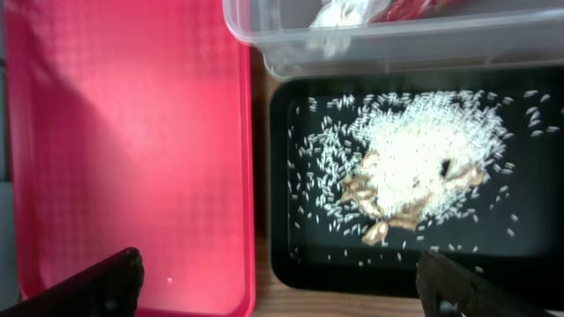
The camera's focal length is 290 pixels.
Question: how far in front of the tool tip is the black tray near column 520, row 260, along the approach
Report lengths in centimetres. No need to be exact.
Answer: It's 12 centimeters.

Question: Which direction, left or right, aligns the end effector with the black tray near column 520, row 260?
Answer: For the black tray near column 520, row 260, it's right.

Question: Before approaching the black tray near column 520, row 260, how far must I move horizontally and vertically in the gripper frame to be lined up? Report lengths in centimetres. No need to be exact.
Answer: Shift 21 centimeters to the right and 11 centimeters down.

